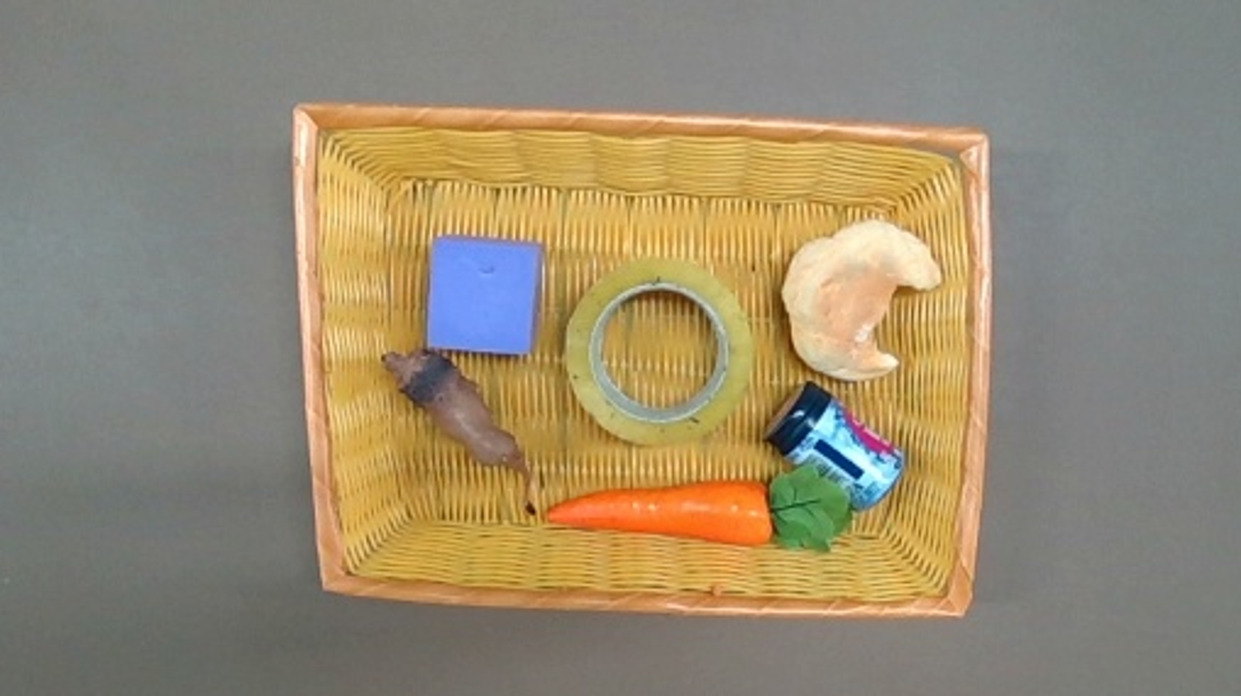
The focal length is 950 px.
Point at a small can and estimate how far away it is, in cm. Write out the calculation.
Location: (836, 443)
Edges: (785, 409), (889, 490)
Apparent size = √((889 − 785)² + (490 − 409)²) = 132 px
Physical size ≈ 8.0 cm
Depth = focal length × physical size ÷ apparent size = 950 × 8.0 ÷ 132 = 57.6 cm
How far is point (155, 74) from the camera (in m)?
0.583
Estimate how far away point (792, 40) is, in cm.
58.4
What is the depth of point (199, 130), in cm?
58.8
